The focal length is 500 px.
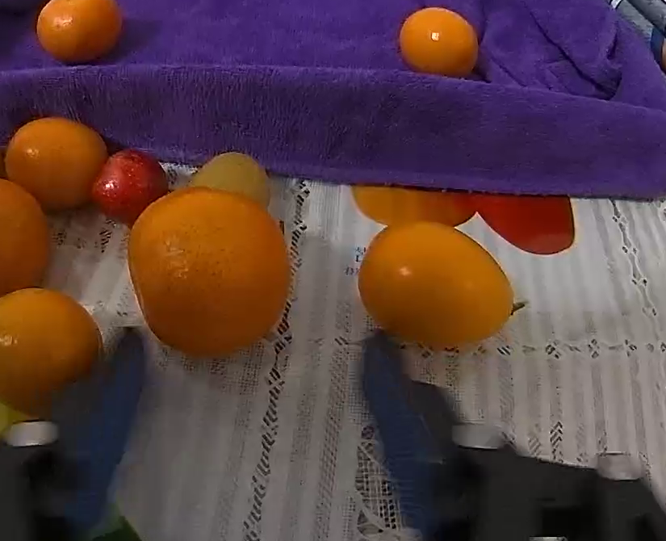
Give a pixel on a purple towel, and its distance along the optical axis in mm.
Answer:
(286, 42), 208 mm

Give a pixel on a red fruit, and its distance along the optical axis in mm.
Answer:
[129, 186], 140 mm

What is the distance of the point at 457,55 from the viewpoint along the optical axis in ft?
0.60

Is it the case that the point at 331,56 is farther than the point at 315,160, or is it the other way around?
the point at 331,56

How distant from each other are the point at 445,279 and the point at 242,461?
6.6 centimetres

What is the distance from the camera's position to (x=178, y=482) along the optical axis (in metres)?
0.11

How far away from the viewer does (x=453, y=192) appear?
0.559ft

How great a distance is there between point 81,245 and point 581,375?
0.531 feet

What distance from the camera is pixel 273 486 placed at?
0.11m

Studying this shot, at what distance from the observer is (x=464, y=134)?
15.2cm

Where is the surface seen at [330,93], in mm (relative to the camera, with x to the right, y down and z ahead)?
(0, -53, 143)

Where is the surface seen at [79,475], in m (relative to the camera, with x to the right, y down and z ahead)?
(-0.038, 0.034, 0.066)

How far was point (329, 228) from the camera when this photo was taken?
0.16 m

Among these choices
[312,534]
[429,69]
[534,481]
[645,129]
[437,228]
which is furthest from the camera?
[429,69]

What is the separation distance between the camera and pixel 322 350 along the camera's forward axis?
0.443 ft

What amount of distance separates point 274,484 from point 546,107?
13.6cm

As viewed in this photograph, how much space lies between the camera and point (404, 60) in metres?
0.20

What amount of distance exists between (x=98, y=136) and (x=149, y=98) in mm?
22

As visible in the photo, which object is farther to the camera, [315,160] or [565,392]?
[315,160]

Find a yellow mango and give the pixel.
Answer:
(435,283)
